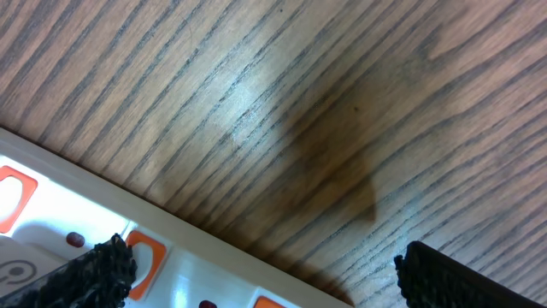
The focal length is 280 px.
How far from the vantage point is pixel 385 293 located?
11.8 centimetres

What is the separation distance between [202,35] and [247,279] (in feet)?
0.307

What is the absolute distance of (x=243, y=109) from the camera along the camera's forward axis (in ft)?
0.358

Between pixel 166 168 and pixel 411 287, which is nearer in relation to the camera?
pixel 411 287

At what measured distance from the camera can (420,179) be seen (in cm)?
10.8

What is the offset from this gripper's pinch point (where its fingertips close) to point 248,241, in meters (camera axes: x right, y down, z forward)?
(-0.010, 0.003, 0.025)

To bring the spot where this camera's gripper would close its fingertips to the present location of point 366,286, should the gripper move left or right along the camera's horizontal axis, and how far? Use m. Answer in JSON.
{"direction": "right", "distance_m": 0.041}

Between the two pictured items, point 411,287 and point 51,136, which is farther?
point 51,136

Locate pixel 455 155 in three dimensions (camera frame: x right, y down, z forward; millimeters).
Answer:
(71, 1, 105)

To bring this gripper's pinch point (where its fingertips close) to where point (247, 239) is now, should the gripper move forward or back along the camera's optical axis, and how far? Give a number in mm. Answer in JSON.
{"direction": "forward", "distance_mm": 24}

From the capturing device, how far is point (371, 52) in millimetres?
101

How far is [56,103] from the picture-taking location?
4.53 inches

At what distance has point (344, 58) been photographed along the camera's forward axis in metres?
0.102

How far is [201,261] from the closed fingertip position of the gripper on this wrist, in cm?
2.7

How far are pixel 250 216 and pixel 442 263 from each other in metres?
0.070

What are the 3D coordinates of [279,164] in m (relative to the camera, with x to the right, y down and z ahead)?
(0.003, 0.005, 0.112)

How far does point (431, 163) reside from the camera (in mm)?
107

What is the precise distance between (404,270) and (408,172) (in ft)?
0.119

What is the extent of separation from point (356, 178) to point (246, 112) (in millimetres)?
51

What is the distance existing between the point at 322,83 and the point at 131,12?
0.257 feet

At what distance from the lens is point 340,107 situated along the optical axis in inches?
4.16

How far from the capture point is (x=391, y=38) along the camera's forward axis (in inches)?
3.92

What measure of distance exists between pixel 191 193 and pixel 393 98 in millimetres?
89

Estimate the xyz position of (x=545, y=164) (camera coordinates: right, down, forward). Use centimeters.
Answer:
(10.3, 0.5, 10.3)
